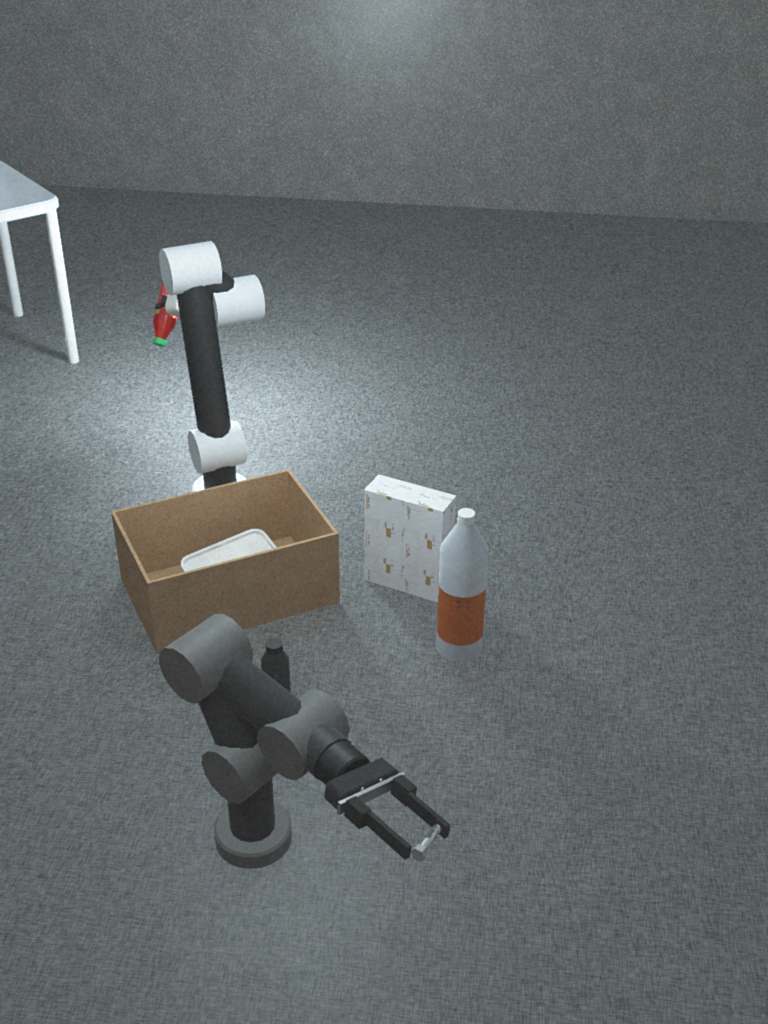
Can you tell how far the surface at 403,500 is from the camera? Tell me briefly.

Its depth is about 2.29m.

How far away does the box at 405,535 sit from the point where this was shot? Tell me briefly.

Maybe 2.33m.

Please identify which of the surface at 650,271 and the bolt at 422,848 is nearest the camera. Tell me briefly.

The bolt at 422,848.

Could you estimate how far the surface at 200,979 is from the camera? Tell me briefly.

Its depth is about 1.67m.

Work out how far the surface at 650,271 is from the surface at 403,500. Tell me briefly.

That's roughly 1.90m.

Guess how far the bottle at 462,590 is from the lens. Tell me briefly.

The camera is 2.14m from the bottle at 462,590.

How far off is the surface at 239,584 from whoever took this picture? Tell me briefly.

It's roughly 2.24m from the lens.

